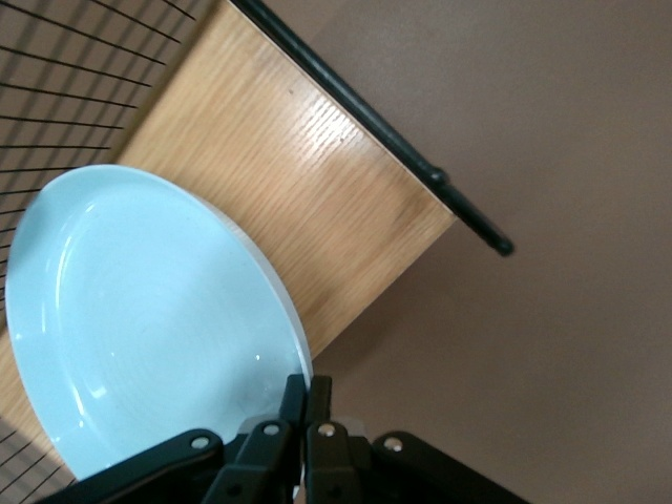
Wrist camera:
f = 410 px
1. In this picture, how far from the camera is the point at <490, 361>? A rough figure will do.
38 cm
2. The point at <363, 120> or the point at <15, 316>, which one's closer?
the point at <363, 120>
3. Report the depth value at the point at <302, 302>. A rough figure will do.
21 cm
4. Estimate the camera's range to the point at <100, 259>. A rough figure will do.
19 cm
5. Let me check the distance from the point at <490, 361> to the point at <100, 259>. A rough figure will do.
33 cm
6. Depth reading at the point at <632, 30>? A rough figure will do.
30 cm
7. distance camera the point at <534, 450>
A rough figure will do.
39 cm
